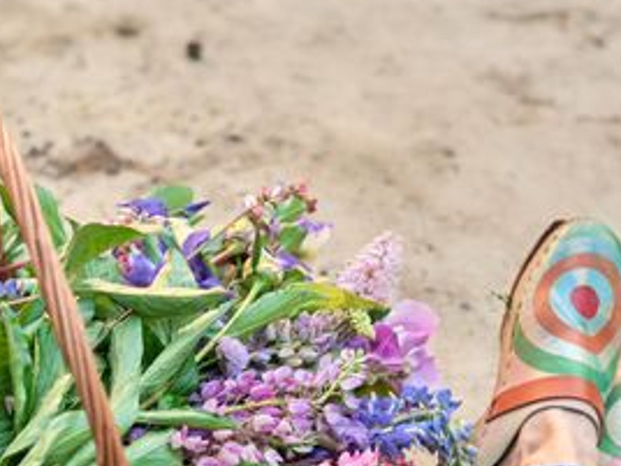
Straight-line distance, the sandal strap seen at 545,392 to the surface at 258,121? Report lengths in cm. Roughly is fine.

65 cm

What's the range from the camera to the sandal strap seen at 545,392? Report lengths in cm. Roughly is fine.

146 cm

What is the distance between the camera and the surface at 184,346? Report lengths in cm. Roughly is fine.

127 cm

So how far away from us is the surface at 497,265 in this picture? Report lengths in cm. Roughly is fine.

183 cm

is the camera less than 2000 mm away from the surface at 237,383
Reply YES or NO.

YES

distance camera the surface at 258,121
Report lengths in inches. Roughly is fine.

79 in

